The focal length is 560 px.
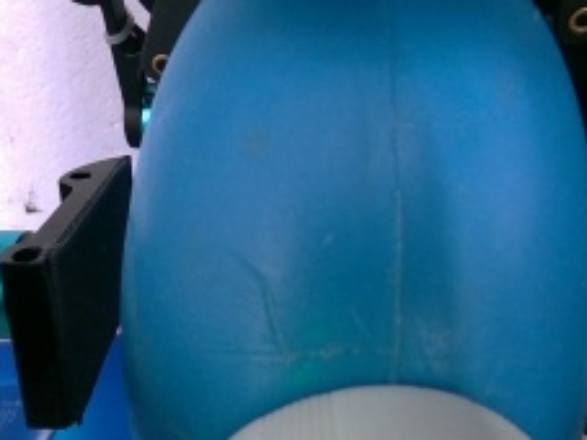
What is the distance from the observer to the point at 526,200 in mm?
62

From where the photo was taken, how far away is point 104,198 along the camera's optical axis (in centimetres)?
9.5

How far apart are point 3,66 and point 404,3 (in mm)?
265

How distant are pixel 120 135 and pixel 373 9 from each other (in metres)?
0.248

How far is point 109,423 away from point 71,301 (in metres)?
0.205

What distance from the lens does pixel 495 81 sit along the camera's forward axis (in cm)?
6.2

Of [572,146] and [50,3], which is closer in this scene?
[572,146]

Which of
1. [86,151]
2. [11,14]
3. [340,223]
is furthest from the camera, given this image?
[86,151]

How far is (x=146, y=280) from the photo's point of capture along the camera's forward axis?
6.4 centimetres

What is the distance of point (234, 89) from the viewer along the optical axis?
62mm

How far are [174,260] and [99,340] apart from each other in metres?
0.040

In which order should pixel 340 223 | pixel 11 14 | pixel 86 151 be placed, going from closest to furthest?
1. pixel 340 223
2. pixel 11 14
3. pixel 86 151

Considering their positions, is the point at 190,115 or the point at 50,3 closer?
the point at 190,115

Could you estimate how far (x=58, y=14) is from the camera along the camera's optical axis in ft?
0.856

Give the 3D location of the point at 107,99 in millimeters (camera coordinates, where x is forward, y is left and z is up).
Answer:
(279, 96, 62)

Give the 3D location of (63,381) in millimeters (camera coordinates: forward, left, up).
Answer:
(82, 34, -24)

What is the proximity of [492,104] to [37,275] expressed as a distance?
0.201 ft

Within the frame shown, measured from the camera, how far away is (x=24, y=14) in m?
0.259

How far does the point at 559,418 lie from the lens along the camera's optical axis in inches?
2.58

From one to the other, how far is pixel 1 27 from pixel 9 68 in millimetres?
20

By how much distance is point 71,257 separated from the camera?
81mm

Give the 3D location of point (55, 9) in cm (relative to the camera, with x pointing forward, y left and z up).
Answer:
(26.0, 11.6, 10.2)
